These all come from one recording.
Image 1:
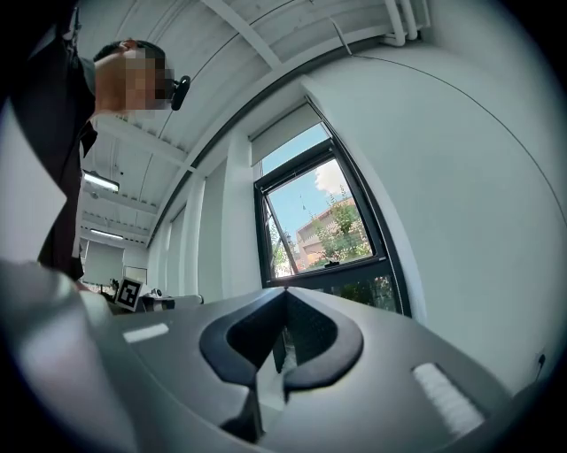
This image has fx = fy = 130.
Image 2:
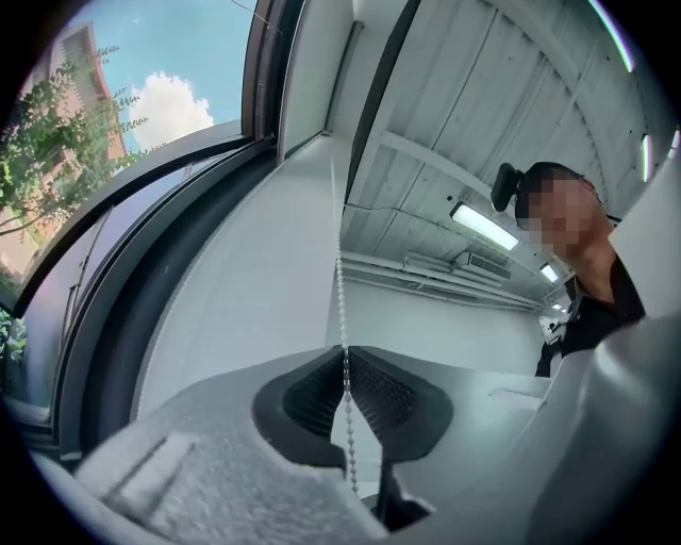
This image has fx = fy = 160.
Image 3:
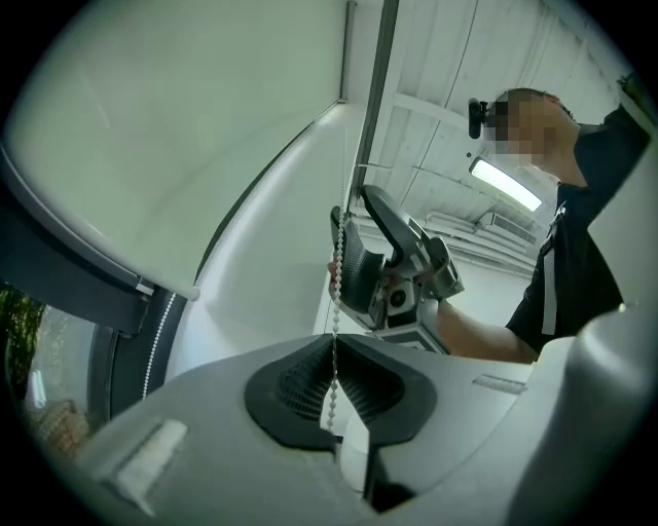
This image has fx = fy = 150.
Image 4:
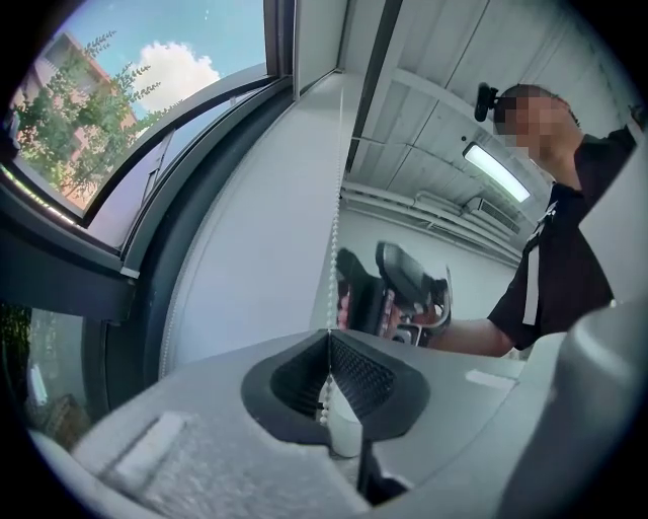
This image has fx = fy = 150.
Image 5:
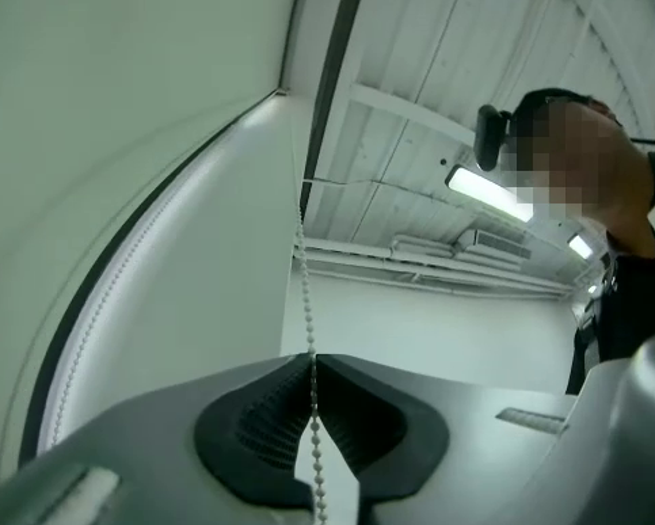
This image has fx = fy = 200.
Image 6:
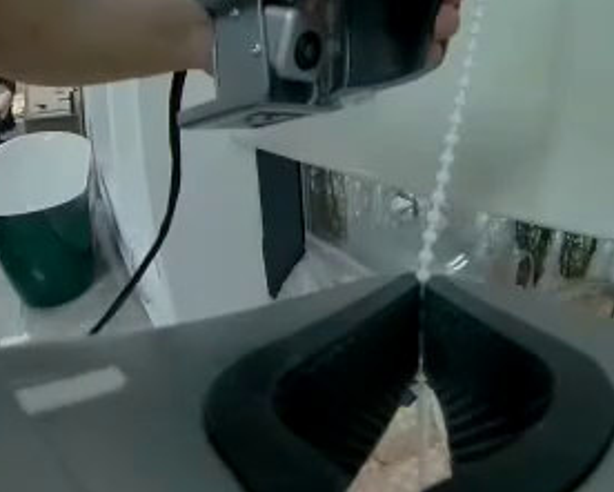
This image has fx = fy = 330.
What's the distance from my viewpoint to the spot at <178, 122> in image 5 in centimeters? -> about 20.8 cm
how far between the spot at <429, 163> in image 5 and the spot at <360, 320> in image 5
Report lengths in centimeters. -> about 143.5 cm
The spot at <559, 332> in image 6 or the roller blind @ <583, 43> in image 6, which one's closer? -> the spot at <559, 332> in image 6
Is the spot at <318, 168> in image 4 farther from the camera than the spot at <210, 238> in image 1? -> no
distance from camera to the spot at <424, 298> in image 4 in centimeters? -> about 14.3 cm
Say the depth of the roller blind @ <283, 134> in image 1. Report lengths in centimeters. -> about 96.8 cm
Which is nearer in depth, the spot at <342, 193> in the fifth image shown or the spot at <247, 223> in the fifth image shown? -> the spot at <247, 223> in the fifth image shown
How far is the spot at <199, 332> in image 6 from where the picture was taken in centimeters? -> about 8.6 cm
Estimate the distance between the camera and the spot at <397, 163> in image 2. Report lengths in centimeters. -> about 116.9 cm
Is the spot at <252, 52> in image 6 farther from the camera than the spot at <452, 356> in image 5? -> no
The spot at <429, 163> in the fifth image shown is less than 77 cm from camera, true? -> no
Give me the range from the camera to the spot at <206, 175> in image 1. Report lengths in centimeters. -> about 154.0 cm
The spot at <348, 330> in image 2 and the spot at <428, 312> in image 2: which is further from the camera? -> the spot at <428, 312> in image 2
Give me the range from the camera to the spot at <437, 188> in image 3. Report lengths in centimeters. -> about 144.7 cm
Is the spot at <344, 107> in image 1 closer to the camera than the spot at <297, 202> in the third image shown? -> no
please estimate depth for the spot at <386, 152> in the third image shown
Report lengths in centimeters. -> about 129.8 cm
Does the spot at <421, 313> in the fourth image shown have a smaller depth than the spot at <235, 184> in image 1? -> yes
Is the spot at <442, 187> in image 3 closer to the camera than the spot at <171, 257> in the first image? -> yes
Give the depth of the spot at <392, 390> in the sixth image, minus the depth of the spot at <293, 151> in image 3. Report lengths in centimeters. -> -31.9 cm
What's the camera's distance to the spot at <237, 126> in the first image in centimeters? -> about 110.7 cm
